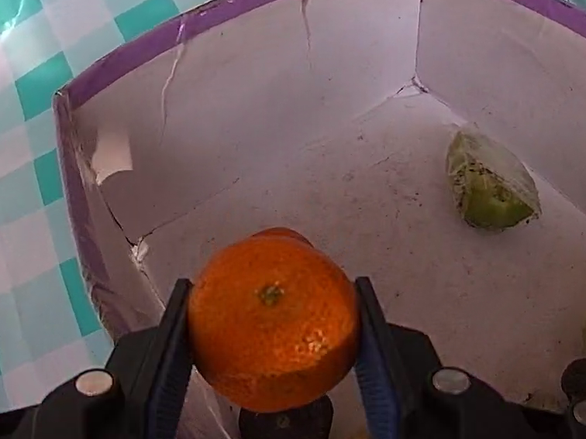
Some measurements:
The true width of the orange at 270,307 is 36 millimetres.
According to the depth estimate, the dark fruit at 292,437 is 175 millimetres from the camera.
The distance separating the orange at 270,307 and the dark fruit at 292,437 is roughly 115 millimetres.
